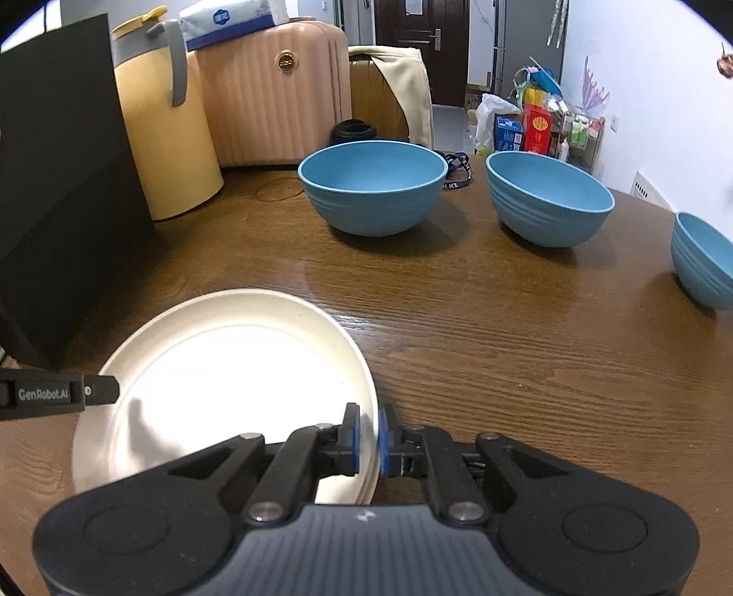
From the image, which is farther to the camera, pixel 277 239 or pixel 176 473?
pixel 277 239

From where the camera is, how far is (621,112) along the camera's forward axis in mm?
1076

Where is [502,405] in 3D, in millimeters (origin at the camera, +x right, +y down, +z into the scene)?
(91, 52, 217)

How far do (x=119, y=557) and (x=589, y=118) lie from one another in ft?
7.212

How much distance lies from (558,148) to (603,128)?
0.326 metres

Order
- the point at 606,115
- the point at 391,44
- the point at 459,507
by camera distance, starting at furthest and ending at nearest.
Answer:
the point at 391,44 → the point at 606,115 → the point at 459,507

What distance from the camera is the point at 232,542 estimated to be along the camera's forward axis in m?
0.046

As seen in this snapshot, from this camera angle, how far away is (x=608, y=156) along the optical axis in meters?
1.309

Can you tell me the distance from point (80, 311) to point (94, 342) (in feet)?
0.181

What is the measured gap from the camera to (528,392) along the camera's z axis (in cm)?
22.2

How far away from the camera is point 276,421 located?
183 millimetres

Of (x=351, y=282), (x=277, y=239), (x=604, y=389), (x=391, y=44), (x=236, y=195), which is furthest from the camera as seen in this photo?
(x=391, y=44)

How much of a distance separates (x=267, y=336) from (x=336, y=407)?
69mm

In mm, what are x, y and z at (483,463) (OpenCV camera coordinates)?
(30, 35, 82)

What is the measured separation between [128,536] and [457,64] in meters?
4.971

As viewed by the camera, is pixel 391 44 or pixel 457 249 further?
pixel 391 44

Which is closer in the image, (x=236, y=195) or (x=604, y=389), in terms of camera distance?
(x=604, y=389)

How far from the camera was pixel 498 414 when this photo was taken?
0.699 feet

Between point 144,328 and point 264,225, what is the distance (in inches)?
8.81

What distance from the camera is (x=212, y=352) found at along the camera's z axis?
20.9cm

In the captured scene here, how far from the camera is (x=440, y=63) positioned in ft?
11.165

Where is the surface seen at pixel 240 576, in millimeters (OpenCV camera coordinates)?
(-19, 36, 37)

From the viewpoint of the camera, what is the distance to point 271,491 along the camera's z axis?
61mm
